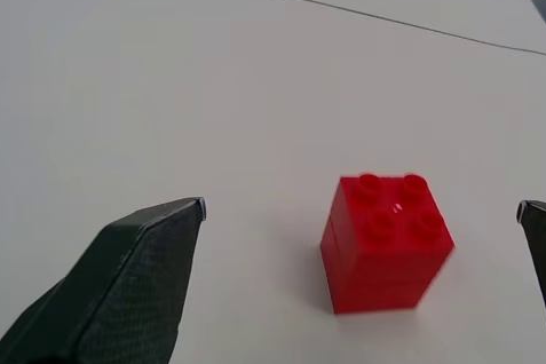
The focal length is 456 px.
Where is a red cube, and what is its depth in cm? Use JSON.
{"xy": [386, 242], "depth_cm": 13.3}
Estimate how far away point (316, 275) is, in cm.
15.7
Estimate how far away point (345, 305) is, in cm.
14.8
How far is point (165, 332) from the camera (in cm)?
7.7
